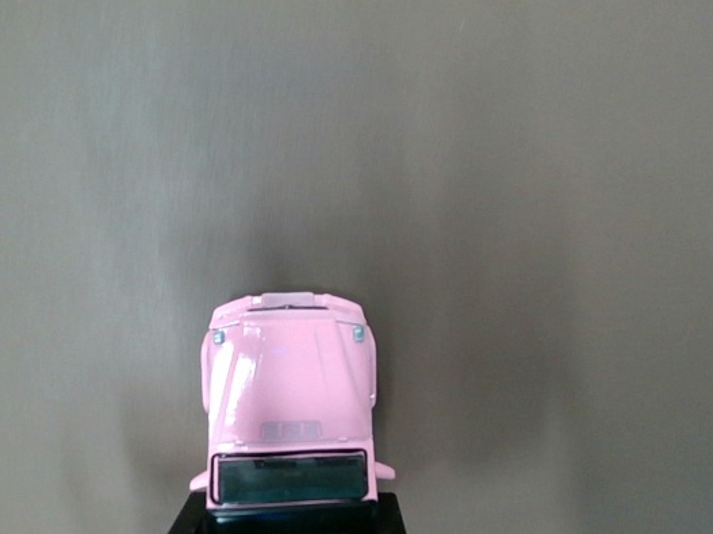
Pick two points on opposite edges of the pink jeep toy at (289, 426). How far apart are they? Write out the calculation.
True size ≈ 5.7 cm
Opposite edges: (282, 294), (294, 502)
Apparent size = √((294 - 282)² + (502 - 294)²) = 208 px
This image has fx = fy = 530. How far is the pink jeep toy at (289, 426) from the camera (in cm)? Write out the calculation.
Distance from the camera = focal length × true size / apparent size = 530 × 5.7 / 208 = 14.5 cm
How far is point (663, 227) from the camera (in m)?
0.177
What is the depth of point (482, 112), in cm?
16.8
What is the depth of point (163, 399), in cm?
17.1
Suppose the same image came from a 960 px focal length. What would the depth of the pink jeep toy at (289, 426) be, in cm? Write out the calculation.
Distance from the camera = focal length × true size / apparent size = 960 × 5.7 / 208 = 26.3 cm
